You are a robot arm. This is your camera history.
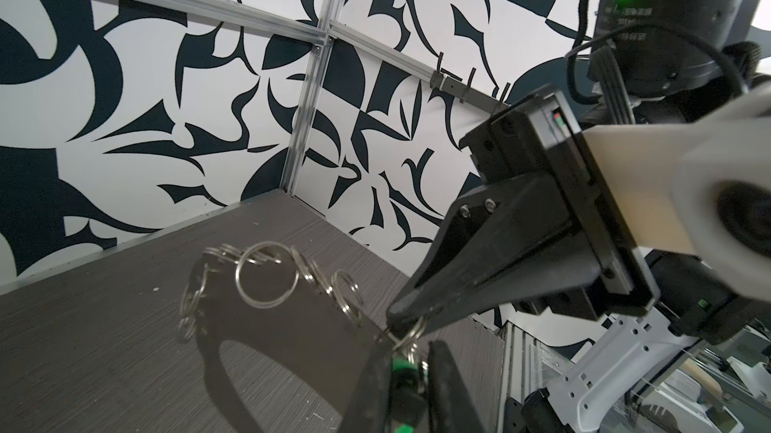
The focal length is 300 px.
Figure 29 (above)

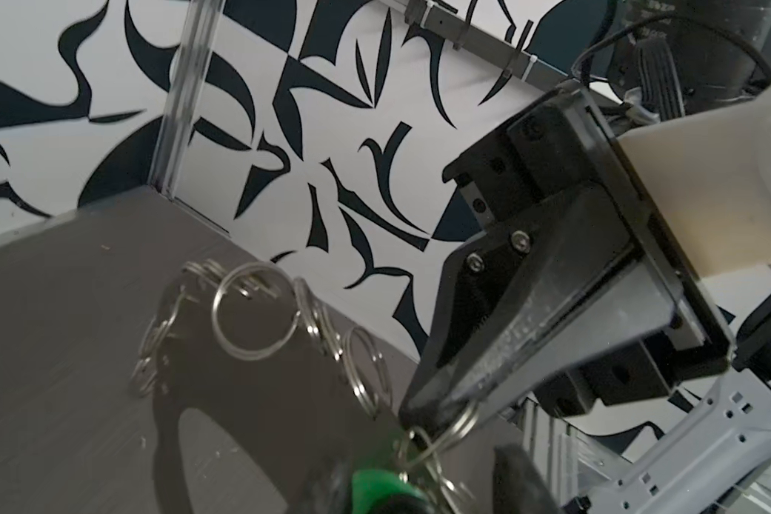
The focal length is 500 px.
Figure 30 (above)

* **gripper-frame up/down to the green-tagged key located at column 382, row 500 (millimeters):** 11 down
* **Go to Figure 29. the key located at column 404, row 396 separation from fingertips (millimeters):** 9
